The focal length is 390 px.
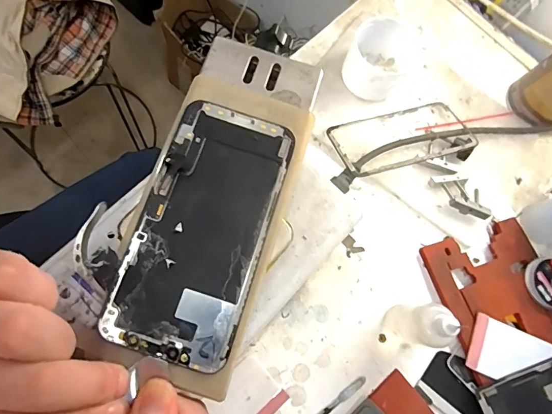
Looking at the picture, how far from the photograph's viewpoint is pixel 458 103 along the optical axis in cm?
44.4

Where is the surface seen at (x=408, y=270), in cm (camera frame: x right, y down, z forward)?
(12.8, 6.2, 39.3)

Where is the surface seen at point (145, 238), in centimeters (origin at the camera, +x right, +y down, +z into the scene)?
(-7.1, 1.7, 20.9)

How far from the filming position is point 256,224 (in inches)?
8.68

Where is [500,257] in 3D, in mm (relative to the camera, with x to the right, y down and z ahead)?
(220, 50, 403)

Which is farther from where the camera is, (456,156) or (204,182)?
(456,156)

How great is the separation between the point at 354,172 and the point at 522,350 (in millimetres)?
222

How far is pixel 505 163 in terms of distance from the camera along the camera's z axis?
0.439 m

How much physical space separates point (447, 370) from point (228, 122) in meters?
0.306

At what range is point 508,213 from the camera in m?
0.422

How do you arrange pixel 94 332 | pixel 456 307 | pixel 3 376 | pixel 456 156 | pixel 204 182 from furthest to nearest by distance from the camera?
pixel 456 156 → pixel 456 307 → pixel 204 182 → pixel 94 332 → pixel 3 376

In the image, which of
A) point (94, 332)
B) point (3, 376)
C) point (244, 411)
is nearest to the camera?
point (3, 376)

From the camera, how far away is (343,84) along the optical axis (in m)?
0.426

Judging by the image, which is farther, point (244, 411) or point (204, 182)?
point (244, 411)

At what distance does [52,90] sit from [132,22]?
73.7 centimetres

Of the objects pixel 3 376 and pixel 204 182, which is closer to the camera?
pixel 3 376

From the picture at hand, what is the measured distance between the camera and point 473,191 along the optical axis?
0.415 metres

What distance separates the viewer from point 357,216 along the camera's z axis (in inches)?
12.42

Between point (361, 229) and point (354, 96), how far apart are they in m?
0.143

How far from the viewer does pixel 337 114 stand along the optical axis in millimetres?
411

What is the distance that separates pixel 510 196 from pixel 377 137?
0.503 feet

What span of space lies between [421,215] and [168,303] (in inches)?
11.48

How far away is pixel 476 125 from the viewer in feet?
1.422
